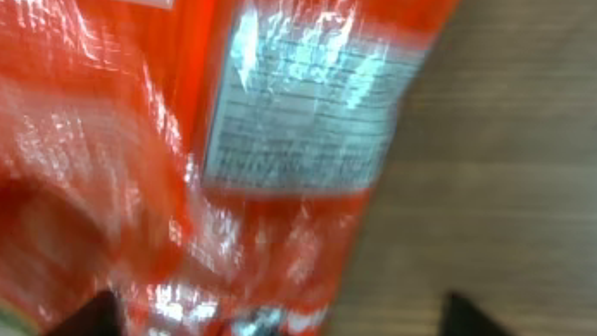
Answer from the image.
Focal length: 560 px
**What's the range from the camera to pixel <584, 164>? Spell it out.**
one hundred thirty-three millimetres

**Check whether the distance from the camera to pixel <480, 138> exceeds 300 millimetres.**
no

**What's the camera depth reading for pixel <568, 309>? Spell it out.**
one hundred fifty-three millimetres

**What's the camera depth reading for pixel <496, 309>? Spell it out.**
one hundred fifty-seven millimetres

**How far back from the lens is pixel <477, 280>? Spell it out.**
one hundred fifty-three millimetres

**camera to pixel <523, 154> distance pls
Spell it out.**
one hundred thirty-four millimetres

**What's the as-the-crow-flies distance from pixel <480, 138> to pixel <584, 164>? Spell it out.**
twenty-four millimetres

